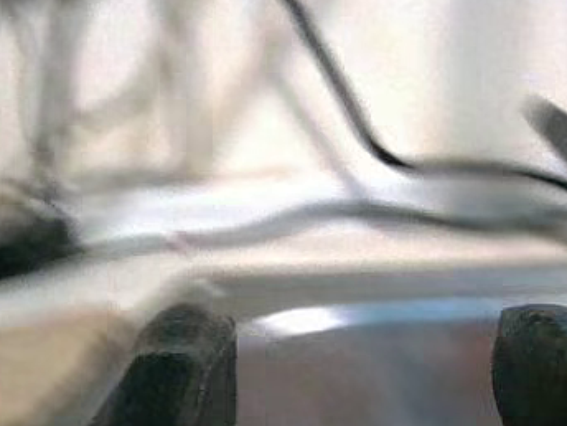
[INFO] the spot at (93, 23) distance from viewpoint: 44.4 centimetres
[INFO] the spot at (233, 215) distance from viewpoint: 45.2 centimetres
[INFO] the spot at (333, 354) distance from viewpoint: 33.0 centimetres
[INFO] the spot at (505, 392) distance from viewpoint: 9.8 centimetres
